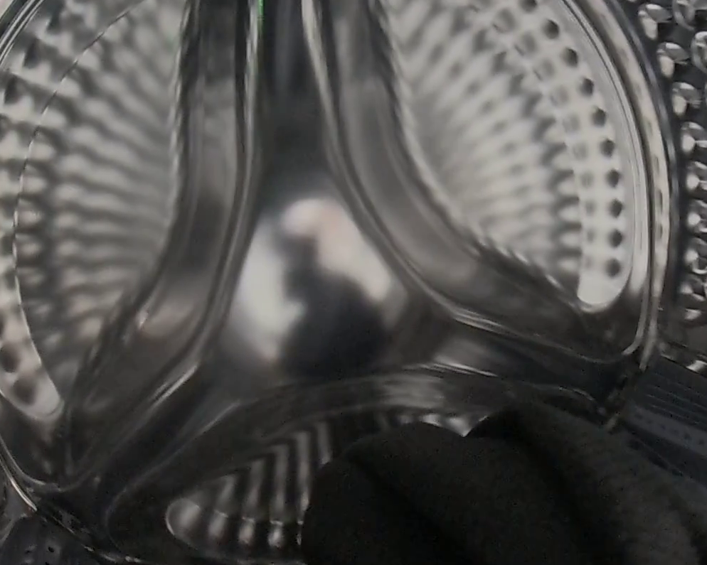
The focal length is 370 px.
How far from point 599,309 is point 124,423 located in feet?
1.041

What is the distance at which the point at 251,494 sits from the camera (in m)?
0.218

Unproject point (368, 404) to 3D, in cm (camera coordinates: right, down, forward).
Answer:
(0.6, 6.7, 20.0)

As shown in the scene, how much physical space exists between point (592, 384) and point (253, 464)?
245 millimetres

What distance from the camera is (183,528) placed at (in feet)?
0.692

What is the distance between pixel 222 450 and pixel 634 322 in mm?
302

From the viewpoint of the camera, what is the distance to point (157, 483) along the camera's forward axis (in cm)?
20.8

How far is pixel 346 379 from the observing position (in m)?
0.195

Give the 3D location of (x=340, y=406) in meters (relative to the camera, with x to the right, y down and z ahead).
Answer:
(-0.009, 0.067, 0.199)

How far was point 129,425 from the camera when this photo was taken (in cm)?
19.7

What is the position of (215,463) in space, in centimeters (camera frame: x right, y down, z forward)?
(-8.7, 10.3, 20.6)

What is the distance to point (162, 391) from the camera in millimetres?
188

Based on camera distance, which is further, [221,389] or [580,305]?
[580,305]

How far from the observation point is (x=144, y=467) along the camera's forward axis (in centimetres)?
20.5

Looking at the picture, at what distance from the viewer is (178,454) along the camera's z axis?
20.2 centimetres

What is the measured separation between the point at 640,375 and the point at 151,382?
1.068ft

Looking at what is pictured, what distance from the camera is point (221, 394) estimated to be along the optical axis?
0.619 ft

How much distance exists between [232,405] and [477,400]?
0.140 meters

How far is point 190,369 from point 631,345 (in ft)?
0.981
